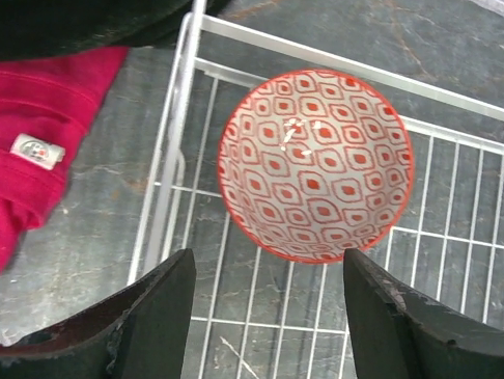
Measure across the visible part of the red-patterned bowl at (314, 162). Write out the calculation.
Real size ≈ 11.9 cm
Edge pixels: (315, 70), (315, 262)
Size in pixels = 262 − 70 = 192 px
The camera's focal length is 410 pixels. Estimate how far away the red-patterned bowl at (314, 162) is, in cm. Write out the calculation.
Depth = focal length × real size / size in pixels = 410 × 11.9 / 192 = 25.4 cm
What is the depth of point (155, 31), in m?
0.27
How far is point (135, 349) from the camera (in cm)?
8.3
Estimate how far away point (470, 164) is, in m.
0.40
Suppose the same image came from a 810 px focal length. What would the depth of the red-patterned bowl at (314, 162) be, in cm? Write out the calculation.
Depth = focal length × real size / size in pixels = 810 × 11.9 / 192 = 50.2 cm
